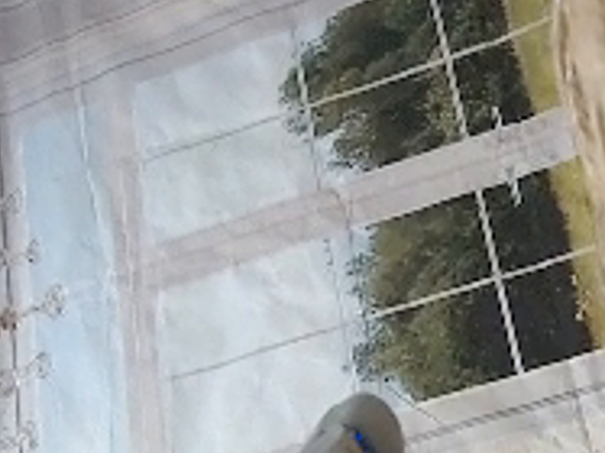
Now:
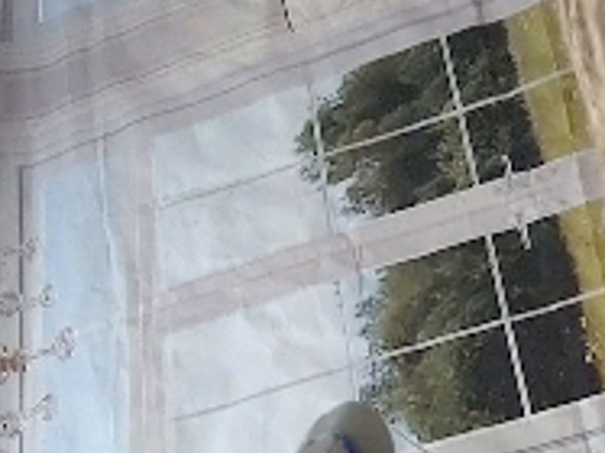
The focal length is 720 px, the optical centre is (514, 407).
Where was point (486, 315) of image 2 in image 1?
[477, 273]
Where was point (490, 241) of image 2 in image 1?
[480, 196]
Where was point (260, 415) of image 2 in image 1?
[255, 374]
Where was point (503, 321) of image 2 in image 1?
[493, 279]
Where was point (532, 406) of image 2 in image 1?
[523, 364]
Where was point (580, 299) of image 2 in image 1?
[570, 256]
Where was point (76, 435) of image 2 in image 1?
[71, 394]
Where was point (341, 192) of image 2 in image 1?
[328, 145]
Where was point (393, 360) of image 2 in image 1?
[386, 319]
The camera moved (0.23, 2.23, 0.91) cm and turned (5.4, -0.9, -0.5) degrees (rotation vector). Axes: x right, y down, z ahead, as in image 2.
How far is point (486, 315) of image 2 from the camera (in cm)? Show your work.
Match in image 1: (477, 273)
Lens distortion: small, but non-square pixels can throw off triangulation
Depth by eye ≈ 57.1 cm
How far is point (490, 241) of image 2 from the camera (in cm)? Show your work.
Match in image 1: (480, 196)
Lens distortion: small, but non-square pixels can throw off triangulation
Depth by eye ≈ 58.8 cm
